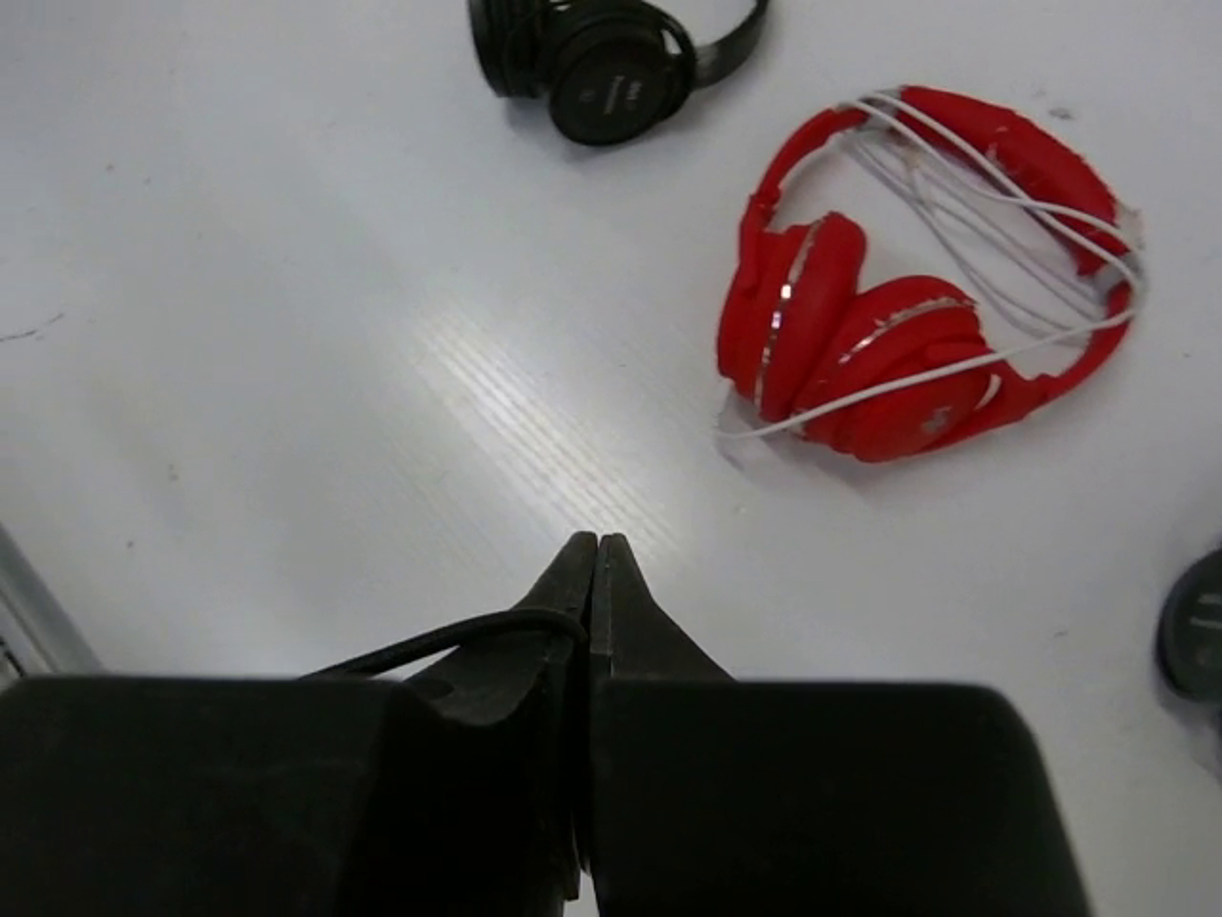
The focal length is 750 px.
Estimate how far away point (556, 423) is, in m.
0.37
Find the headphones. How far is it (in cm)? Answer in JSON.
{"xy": [608, 67], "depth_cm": 35.5}
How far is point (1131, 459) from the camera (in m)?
0.35
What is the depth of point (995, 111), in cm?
36.5
